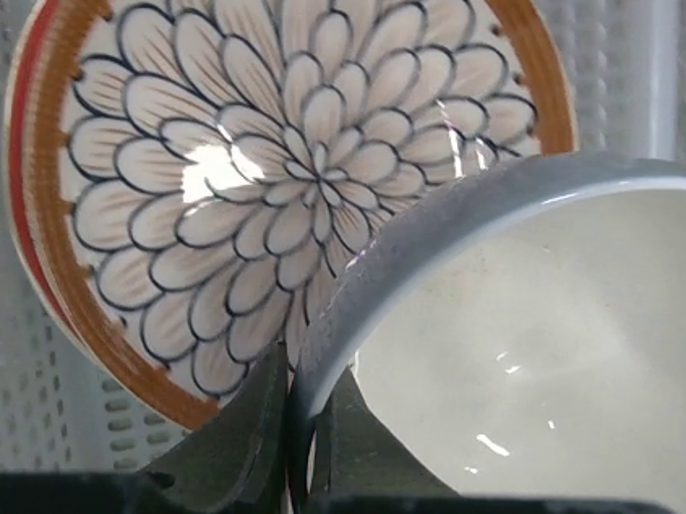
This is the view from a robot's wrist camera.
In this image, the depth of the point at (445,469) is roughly 16.9 cm.
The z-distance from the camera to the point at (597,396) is 17.3 cm.
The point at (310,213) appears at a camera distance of 25.5 cm.
